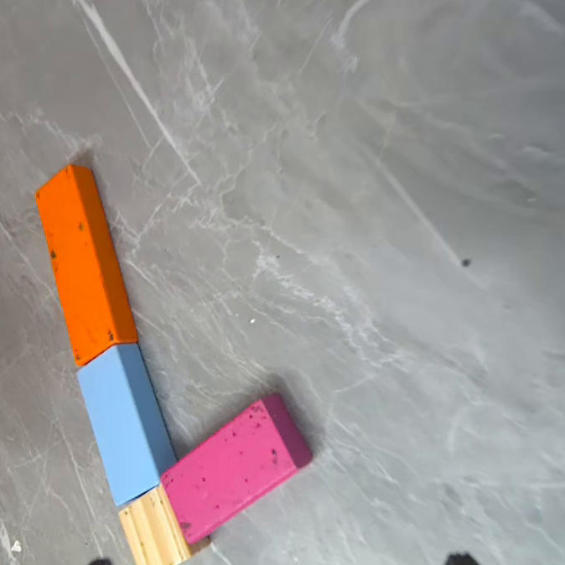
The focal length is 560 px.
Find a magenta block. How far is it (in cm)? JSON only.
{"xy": [253, 453], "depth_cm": 21.4}
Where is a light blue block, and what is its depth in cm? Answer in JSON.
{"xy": [119, 397], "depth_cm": 24.9}
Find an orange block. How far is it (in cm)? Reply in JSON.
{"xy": [91, 289], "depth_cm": 26.2}
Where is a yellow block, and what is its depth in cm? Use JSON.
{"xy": [152, 530], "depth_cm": 23.5}
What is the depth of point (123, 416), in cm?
24.7
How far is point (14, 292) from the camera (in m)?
0.312
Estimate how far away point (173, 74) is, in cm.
26.7
